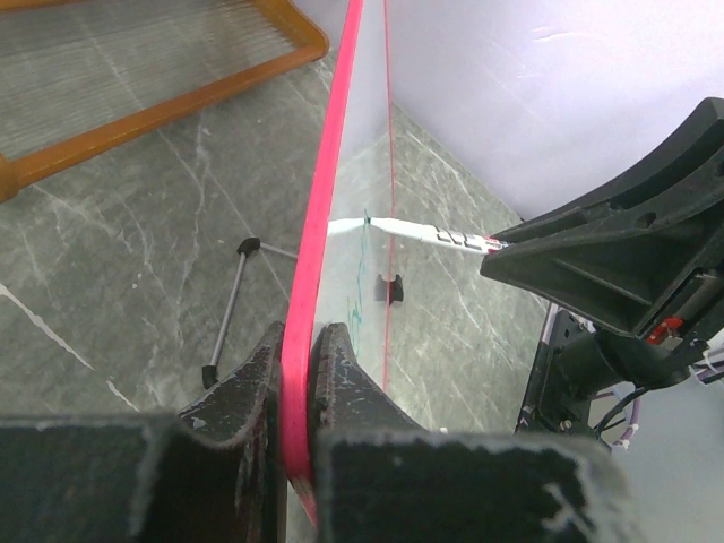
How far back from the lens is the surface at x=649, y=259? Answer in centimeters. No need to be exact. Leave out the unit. 23
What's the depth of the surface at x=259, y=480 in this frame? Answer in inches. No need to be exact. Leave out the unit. 2
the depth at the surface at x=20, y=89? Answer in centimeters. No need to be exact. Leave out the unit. 40
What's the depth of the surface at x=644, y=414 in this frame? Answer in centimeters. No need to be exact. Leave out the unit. 65
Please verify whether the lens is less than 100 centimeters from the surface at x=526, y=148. Yes.
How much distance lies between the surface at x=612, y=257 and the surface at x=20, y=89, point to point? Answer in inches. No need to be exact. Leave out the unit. 18
